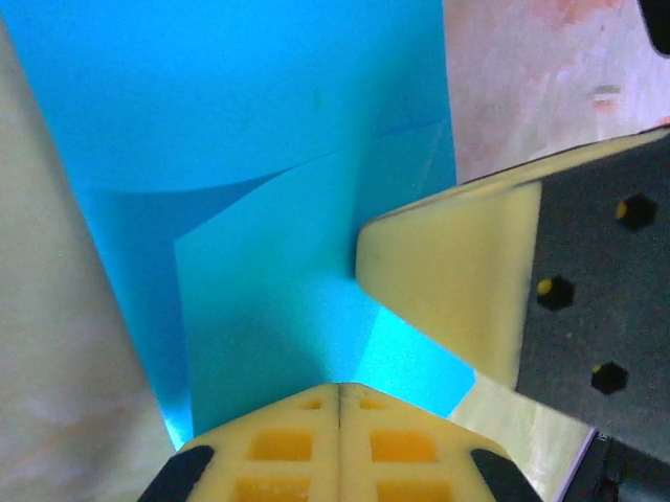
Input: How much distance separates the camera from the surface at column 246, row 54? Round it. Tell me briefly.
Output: It's roughly 7 cm from the lens.
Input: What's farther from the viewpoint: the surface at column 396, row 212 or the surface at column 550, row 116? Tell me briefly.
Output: That's the surface at column 550, row 116.
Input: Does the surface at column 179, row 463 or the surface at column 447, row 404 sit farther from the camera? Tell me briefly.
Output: I'd go with the surface at column 447, row 404.
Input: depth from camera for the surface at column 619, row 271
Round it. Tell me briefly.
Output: I'd say 6 cm.
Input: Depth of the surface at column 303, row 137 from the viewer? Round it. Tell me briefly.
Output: Maybe 8 cm.
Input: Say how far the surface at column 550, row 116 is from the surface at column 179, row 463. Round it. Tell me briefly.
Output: About 18 cm.
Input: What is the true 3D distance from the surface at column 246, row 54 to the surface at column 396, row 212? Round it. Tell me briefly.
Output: It comes to 4 cm.
